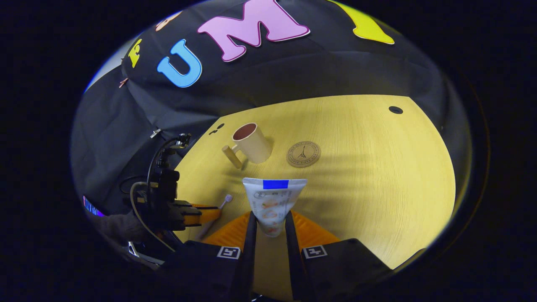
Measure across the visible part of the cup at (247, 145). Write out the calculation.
True size ≈ 11.5 cm
Edge pixels: (228, 158), (264, 136)
Apparent size = √((264 − 228)² + (158 − 136)²) = 42 px
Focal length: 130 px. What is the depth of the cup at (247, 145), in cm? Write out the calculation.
Depth = focal length × true size / apparent size = 130 × 11.5 / 42 = 35.6 cm
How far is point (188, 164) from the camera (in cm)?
58.6
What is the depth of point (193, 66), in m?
0.427
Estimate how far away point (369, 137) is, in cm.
26.2
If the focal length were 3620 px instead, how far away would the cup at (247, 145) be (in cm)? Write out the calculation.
Depth = focal length × true size / apparent size = 3620 × 11.5 / 42 = 991.2 cm
